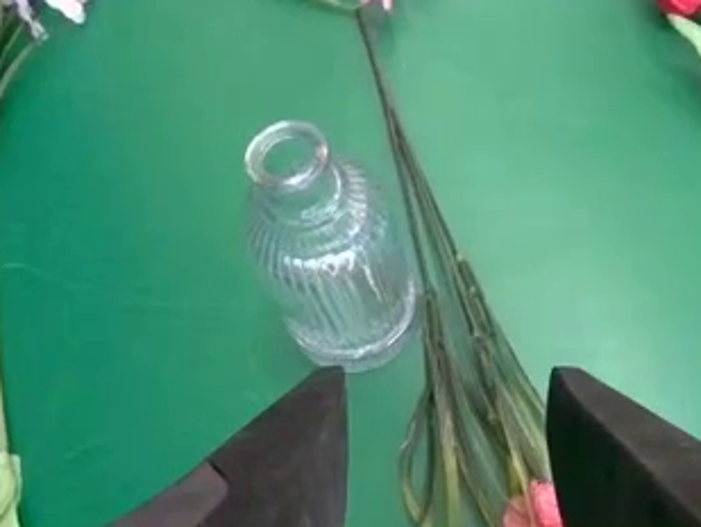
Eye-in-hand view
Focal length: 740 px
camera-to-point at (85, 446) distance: 0.354m
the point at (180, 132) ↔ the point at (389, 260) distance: 0.195m
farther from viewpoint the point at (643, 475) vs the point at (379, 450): the point at (379, 450)
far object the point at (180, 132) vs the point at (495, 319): the point at (180, 132)
